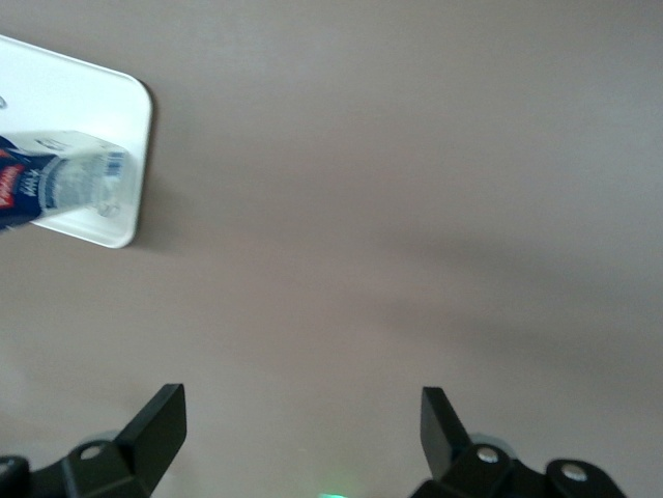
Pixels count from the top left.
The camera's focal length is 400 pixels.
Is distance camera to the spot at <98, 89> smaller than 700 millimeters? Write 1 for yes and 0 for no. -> 1
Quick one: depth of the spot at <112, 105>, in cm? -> around 48.2 centimeters
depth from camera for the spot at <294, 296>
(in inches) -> around 21.1 inches
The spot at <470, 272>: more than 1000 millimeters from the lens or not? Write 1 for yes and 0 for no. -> 0
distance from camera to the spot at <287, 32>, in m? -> around 0.443 meters
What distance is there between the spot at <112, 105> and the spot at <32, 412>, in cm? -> around 52.5 centimeters
